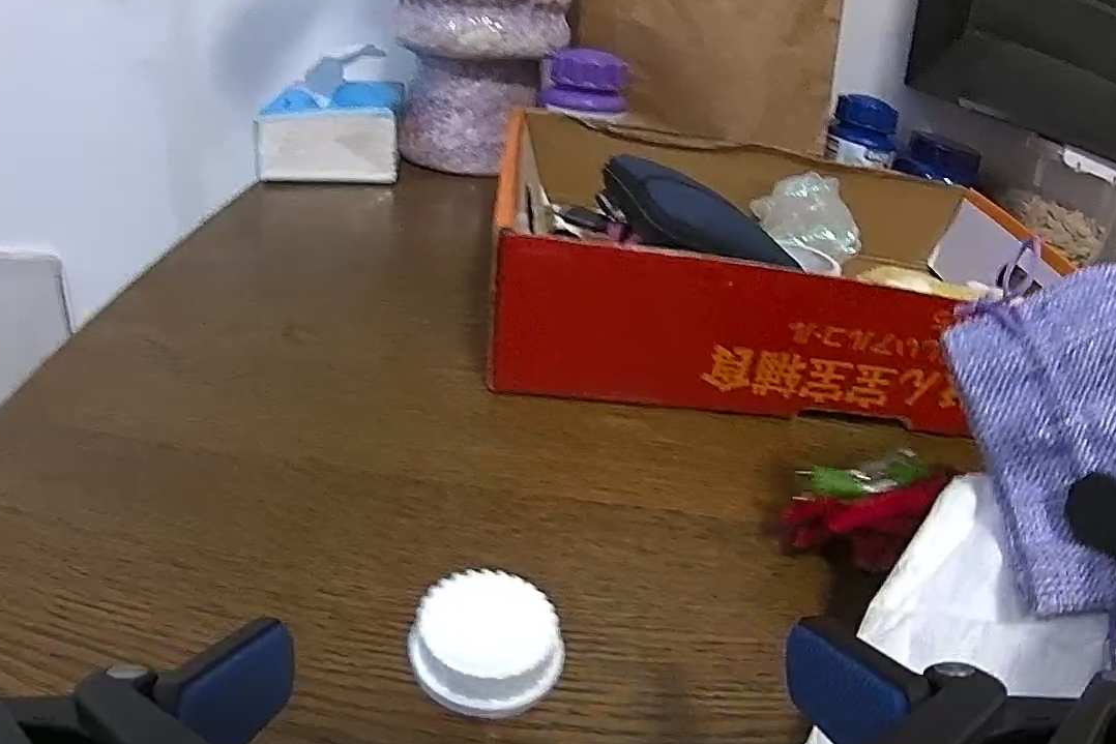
I need the width of the white ribbed cap. Measure in cm. 4.0 cm.
Which one is closer to the lens, the white ribbed cap or the orange-red cardboard box, in this image? The white ribbed cap.
If you measured straight from the orange-red cardboard box near column 595, row 320 to the white ribbed cap near column 486, row 647 with a ruler, what would you get? Measure in cm. 14.5 cm.
